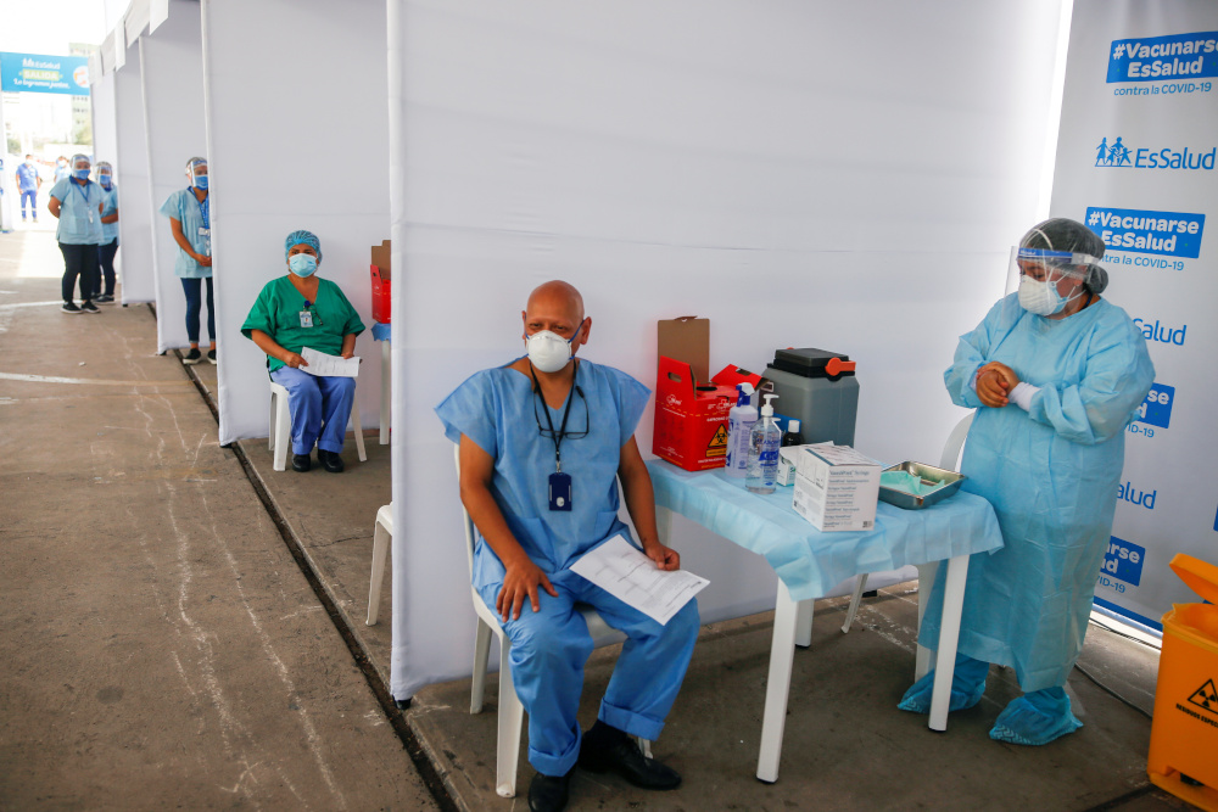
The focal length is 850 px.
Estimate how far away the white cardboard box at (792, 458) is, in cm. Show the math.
Endpoints: (828, 440), (783, 485)
Real size ≈ 17.2 cm
Apparent size = sqrt((828 - 783)^2 + (485 - 440)^2) = 64 px
Distance from the camera = focal length * real size / apparent size = 850 * 17.2 / 64 = 228.4 cm
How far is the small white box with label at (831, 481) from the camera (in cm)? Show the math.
Endpoints: (793, 487), (879, 487)
Real size ≈ 20.1 cm
Apparent size = 879 - 793 = 86 px
Distance from the camera = focal length * real size / apparent size = 850 * 20.1 / 86 = 198.7 cm
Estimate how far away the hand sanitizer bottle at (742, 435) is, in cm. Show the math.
Endpoints: (746, 382), (739, 477)
Real size ≈ 26.4 cm
Apparent size = sqrt((746 - 739)^2 + (477 - 382)^2) = 95 px
Distance from the camera = focal length * real size / apparent size = 850 * 26.4 / 95 = 236.2 cm
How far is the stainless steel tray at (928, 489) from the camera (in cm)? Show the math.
Endpoints: (882, 470), (958, 489)
Real size ≈ 20.9 cm
Apparent size = sqrt((958 - 882)^2 + (489 - 470)^2) = 78 px
Distance from the camera = focal length * real size / apparent size = 850 * 20.9 / 78 = 227.8 cm
